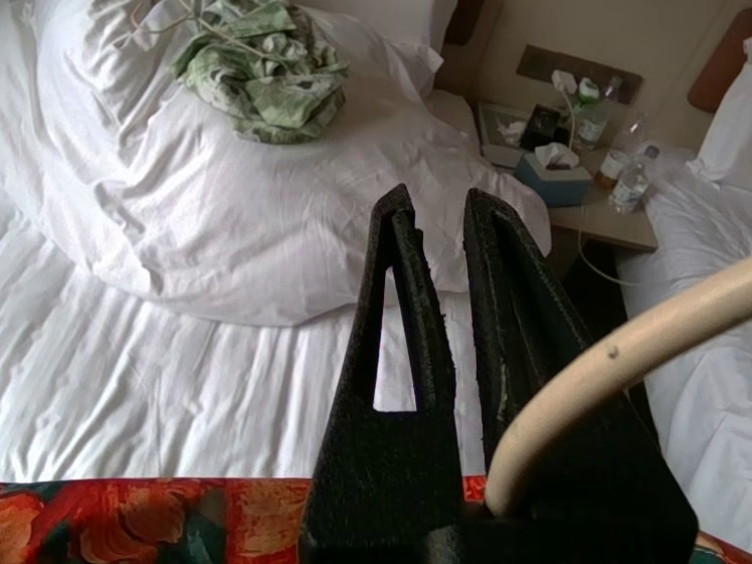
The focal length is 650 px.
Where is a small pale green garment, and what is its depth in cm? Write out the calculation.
Pixel: (276, 89)
Edge pixels: (191, 1), (328, 124)
Span in the image = √((328 − 191)² + (124 − 1)²) = 184 px
Physical span ≈ 28.7 cm
Distance from the camera = focal length × physical span ÷ span in the image = 650 × 28.7 ÷ 184 = 101.4 cm
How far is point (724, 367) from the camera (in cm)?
128.1
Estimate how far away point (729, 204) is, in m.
1.70
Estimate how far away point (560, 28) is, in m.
1.71
